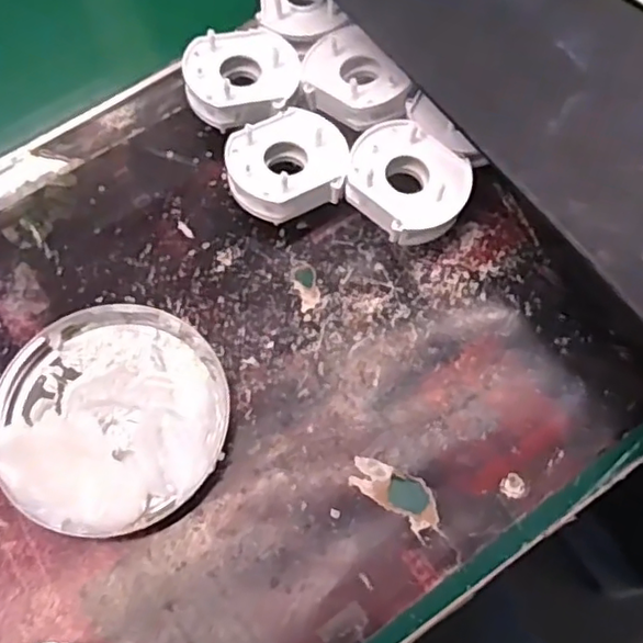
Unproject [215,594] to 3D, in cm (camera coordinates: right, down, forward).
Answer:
(-5.4, 13.9, 32.6)

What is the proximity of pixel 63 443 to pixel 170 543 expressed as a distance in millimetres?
76

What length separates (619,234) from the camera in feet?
1.137

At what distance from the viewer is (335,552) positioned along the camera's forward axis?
33.4 cm

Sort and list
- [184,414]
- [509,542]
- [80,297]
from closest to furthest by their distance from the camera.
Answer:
1. [509,542]
2. [184,414]
3. [80,297]

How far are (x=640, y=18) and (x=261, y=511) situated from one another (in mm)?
363

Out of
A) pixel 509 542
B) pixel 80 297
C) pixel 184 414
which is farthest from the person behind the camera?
pixel 80 297

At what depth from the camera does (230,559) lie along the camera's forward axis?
0.333m

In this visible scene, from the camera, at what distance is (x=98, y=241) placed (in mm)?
424

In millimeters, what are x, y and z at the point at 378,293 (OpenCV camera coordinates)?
(34, -15, 395)

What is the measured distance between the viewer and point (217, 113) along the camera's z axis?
0.425 m

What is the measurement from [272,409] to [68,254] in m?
0.166

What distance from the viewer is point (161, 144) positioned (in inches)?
17.86

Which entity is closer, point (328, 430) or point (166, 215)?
point (328, 430)

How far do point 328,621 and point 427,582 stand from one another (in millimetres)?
54

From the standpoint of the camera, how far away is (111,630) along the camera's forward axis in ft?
1.059

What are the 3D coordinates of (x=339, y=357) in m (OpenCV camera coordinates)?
(0.011, 0.021, 0.379)

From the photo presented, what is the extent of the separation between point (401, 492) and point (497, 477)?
52 millimetres

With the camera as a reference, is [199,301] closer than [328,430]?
No

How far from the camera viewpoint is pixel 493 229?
16.18 inches

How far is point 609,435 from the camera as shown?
1.153ft

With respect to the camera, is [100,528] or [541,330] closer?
[100,528]

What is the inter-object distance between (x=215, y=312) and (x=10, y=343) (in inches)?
4.79
